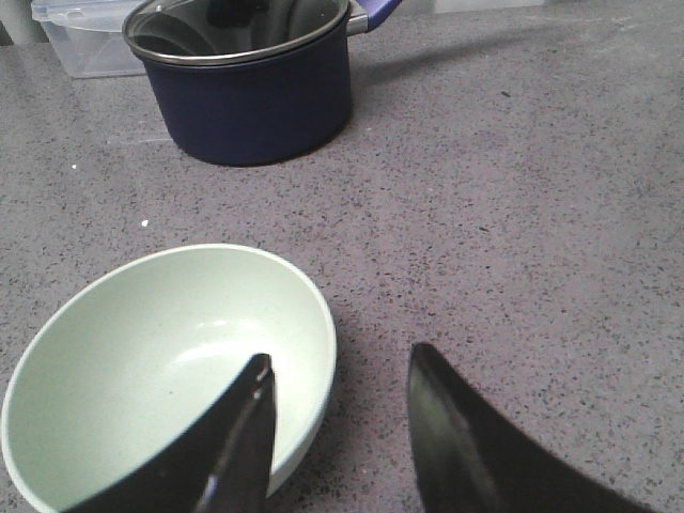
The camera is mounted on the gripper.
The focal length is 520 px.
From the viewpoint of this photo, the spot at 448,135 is 41.9 cm away.
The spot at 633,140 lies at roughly 39.2 cm from the camera.
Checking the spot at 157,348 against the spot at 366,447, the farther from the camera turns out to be the spot at 157,348.
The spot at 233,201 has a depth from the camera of 38.1 cm.
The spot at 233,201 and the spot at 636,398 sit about 27.3 cm from each other.
